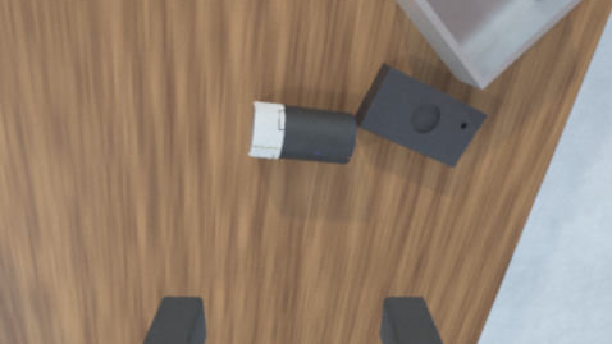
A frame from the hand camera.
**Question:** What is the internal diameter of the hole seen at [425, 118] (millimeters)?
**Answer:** 21 millimeters

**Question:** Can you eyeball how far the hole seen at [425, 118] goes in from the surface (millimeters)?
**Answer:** 4 millimeters

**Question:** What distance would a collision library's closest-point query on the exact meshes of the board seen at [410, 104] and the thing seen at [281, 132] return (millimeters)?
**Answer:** 5 millimeters

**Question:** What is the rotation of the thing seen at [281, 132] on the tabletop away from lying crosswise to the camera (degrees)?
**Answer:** 10 degrees

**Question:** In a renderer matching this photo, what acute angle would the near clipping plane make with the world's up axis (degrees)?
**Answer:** 63 degrees

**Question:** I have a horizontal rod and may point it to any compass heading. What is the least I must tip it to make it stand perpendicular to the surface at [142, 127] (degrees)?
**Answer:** 90 degrees

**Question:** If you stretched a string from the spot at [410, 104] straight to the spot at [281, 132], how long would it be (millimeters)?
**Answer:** 86 millimeters

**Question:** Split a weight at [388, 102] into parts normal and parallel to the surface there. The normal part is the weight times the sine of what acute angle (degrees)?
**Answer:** 90 degrees

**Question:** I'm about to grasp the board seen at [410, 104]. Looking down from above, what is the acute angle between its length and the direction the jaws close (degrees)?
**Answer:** 25 degrees

